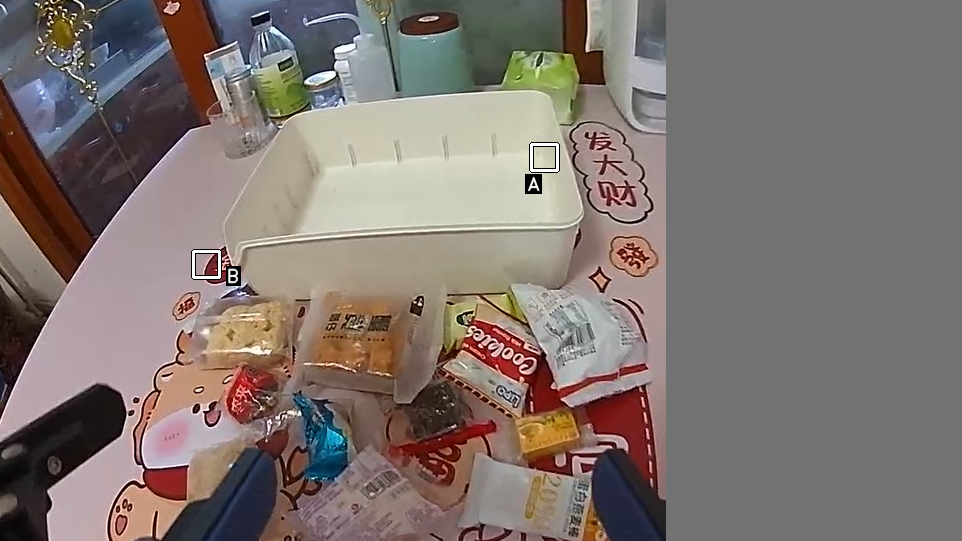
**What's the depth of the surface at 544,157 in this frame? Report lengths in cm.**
49.1 centimetres

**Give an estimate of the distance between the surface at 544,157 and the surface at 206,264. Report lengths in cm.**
41.5 centimetres

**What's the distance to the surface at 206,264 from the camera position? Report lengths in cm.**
55.0 centimetres

